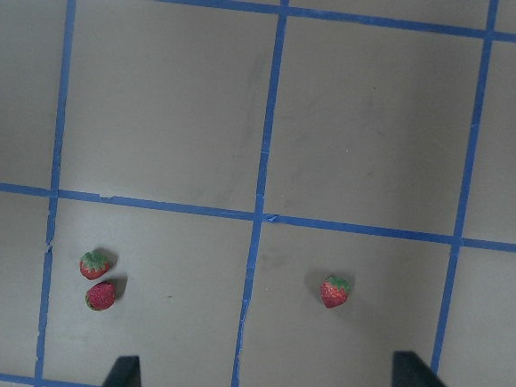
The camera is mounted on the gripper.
From the hand's current position, the strawberry @ (93, 264) is to the left.
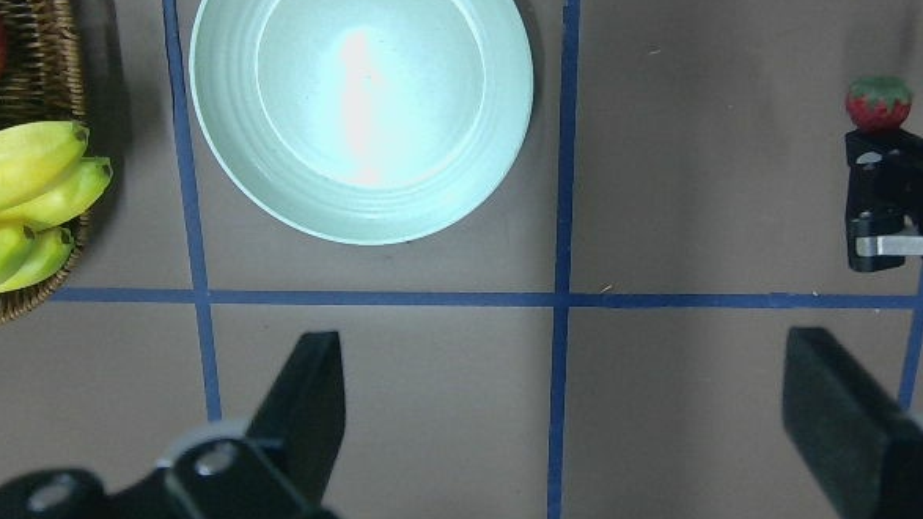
From the hand's current position, the plate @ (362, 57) is to the left.
